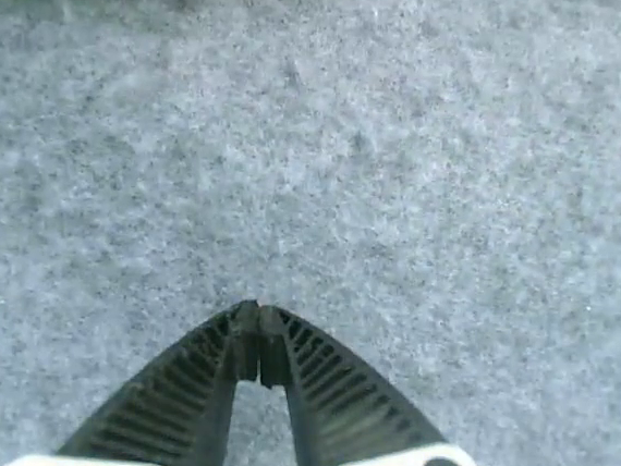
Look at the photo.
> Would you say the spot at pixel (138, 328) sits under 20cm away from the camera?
Yep.
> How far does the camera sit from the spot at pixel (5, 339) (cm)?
Roughly 13.2cm from the viewpoint.
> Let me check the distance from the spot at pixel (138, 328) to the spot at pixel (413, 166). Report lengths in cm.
Looks like 8.6cm.
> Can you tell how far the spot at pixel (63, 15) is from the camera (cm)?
About 14.5cm from the camera.
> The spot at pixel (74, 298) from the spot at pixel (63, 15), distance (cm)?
Just about 8.3cm.
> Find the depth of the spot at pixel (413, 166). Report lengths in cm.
The depth is 13.7cm.
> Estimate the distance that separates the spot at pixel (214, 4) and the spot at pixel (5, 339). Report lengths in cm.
roughly 10.8cm
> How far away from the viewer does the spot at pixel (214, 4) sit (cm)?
Its depth is about 14.2cm.
